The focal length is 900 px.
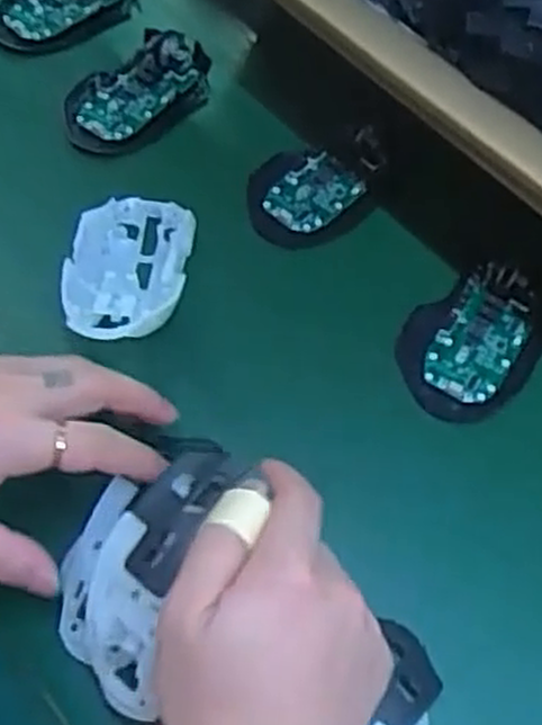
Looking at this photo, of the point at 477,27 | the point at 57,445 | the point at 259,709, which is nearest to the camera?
the point at 259,709

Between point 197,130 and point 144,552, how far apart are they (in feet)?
1.064

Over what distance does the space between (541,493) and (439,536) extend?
61 millimetres

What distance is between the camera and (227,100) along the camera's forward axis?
2.073 feet

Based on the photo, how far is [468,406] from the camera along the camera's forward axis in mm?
513

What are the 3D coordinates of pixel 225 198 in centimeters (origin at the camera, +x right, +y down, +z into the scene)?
(-3.0, -10.6, 57.8)

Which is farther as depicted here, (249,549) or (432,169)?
(432,169)

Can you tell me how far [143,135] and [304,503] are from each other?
0.318 meters

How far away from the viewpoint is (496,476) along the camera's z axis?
49.6 centimetres

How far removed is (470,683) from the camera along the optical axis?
450 millimetres

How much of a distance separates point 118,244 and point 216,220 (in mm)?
63

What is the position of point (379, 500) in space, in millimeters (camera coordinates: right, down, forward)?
(58, 73, 491)

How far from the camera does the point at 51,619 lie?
17.88 inches

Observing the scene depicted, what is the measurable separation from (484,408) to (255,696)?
23.1cm

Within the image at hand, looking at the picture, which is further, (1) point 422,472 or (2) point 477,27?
(2) point 477,27

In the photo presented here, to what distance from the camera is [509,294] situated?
21.08 inches

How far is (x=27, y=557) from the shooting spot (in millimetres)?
429

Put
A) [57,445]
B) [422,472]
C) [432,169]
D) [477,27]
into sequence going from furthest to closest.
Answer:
[432,169]
[477,27]
[422,472]
[57,445]

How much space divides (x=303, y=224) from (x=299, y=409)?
12.7 cm

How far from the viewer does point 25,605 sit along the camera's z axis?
1.503 ft

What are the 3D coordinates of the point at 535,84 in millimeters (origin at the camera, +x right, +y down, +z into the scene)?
(168, -176, 552)

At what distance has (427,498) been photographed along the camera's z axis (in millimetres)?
491

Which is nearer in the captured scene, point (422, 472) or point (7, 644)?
point (7, 644)
